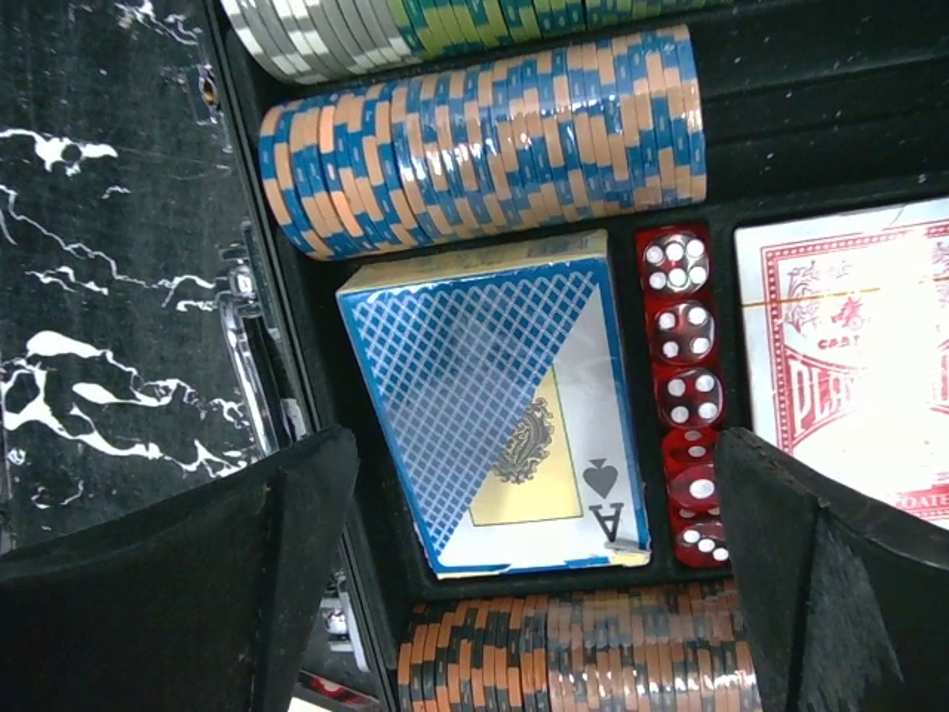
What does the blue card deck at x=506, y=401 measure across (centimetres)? The real width of the blue card deck at x=506, y=401 is roughly 6.4 centimetres.
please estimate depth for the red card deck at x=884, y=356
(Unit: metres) The depth of the red card deck at x=884, y=356 is 0.163 metres.
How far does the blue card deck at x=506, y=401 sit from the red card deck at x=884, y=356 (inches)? Taking depth into account, the red card deck at x=884, y=356 and the blue card deck at x=506, y=401 are 3.8 inches apart.
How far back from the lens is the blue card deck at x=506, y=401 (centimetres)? The distance between the lens and the blue card deck at x=506, y=401 is 16.7 centimetres.
